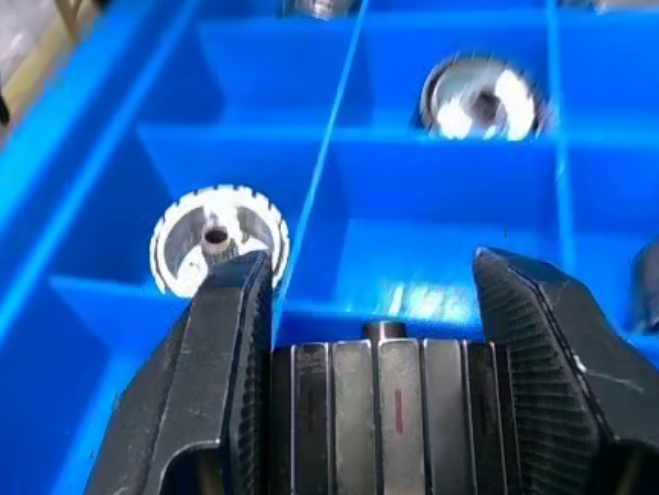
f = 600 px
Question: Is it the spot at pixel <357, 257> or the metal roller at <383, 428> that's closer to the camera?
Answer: The metal roller at <383, 428>.

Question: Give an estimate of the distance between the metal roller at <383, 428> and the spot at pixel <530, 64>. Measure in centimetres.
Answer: 13.1 cm.

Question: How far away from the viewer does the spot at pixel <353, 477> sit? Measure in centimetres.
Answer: 7.5 cm.

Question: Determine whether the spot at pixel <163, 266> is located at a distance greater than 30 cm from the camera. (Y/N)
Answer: N.

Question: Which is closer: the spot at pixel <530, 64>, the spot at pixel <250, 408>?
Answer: The spot at pixel <250, 408>.

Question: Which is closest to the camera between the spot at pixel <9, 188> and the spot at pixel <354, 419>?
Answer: The spot at pixel <354, 419>.

